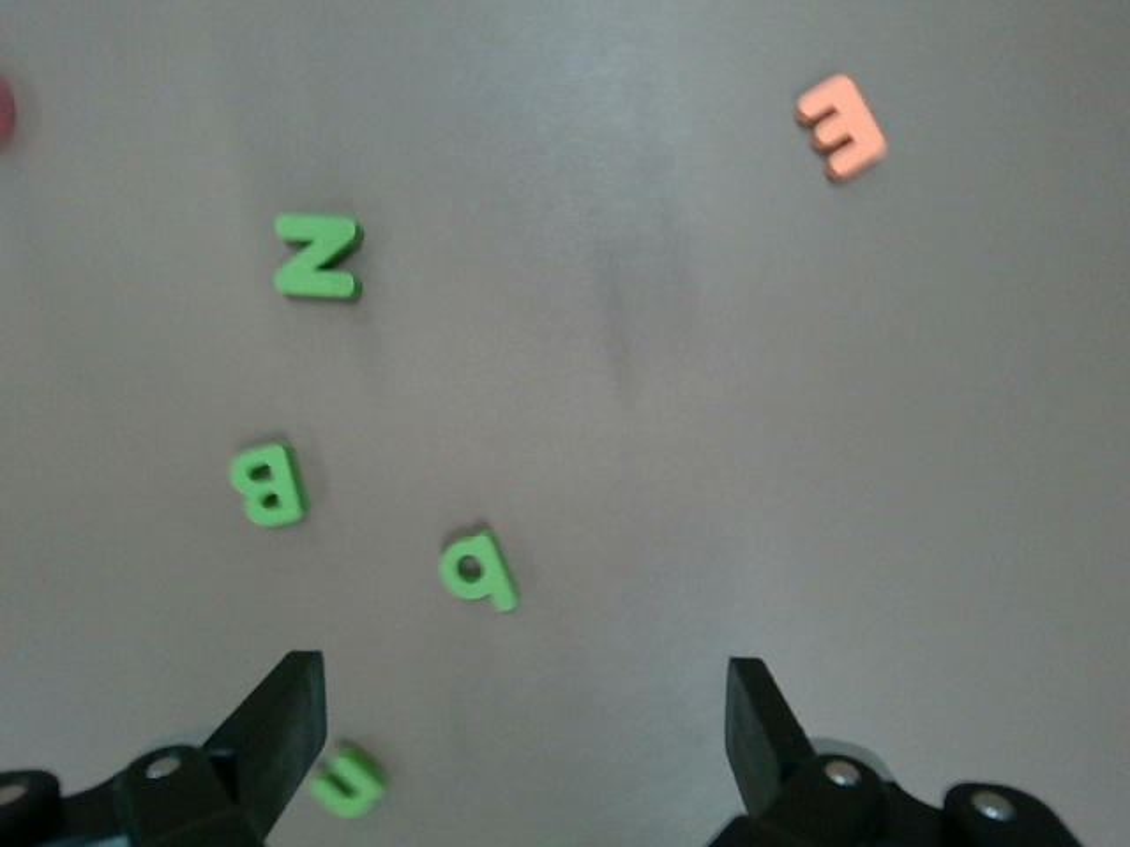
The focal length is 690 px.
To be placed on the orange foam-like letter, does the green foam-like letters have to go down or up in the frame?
Up

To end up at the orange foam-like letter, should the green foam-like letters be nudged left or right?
Right

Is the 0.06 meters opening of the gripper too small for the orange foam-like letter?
No

